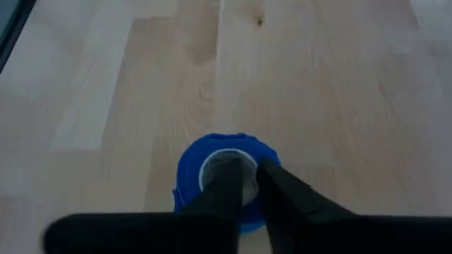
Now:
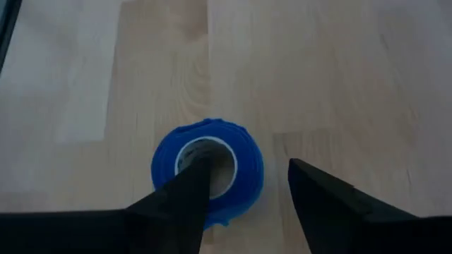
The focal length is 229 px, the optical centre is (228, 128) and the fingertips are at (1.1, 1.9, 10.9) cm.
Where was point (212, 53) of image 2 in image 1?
[218, 79]
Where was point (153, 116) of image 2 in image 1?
[153, 133]
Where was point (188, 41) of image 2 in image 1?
[195, 64]
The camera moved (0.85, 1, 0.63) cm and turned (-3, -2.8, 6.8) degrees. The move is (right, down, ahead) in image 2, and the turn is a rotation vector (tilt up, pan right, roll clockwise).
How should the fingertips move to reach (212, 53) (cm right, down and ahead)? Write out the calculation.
Match in image 1: (218, 79)
Lens distortion: small
Without the rotation = (218, 79) rotated by (3, 2.8, -6.8) degrees = (223, 67)
Shift in y = 67 - 53 = 14 px
Pixels from centre = 67 - 128 = -61 px
Depth = (focal length * move down - pixels from centre * move ahead) / shift = (229 * 1 - (-61) * 0.63) / 14 = (229 - (-38.43)) / 14 = 267.43 / 14 = 19.1 cm
Right of the camera = (x - centre x) * depth / focal length = (212 - 228) * 19.1 / 229 = -1.3 cm
Down from the camera = (y - centre y) * depth / focal length = (53 - 128) * 19.1 / 229 = -6.3 cm
Offset = (right, down, depth) - fingertips = (-1.3, -6.3, 19.1) - (1.1, 1.9, 10.9) = (-2.4, -8.2, 8.2) cm
Is that point where the fingertips would close? no
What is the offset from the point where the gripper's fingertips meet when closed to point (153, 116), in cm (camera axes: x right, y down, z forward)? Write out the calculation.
Match in image 1: (153, 133)
Lens distortion: small
Without the rotation = (153, 133) rotated by (3, 2.8, -6.8) degrees = (166, 129)
Shift in x = 166 - 153 = 13 px
Pixels from centre = 166 - 228 = -62 px
Depth = (focal length * move right - pixels from centre * move ahead) / shift = (229 * 0.85 - (-62) * 0.63) / 13 = (194.65 - (-39.06)) / 13 = 233.71 / 13 = 18.0 cm
Right of the camera = (x - centre x) * depth / focal length = (153 - 228) * 18.0 / 229 = -5.9 cm
Down from the camera = (y - centre y) * depth / focal length = (116 - 128) * 18.0 / 229 = -0.9 cm
Offset = (right, down, depth) - fingertips = (-5.9, -0.9, 18.0) - (1.1, 1.9, 10.9) = (-7.0, -2.8, 7.1) cm
Is that point where the fingertips would close? no
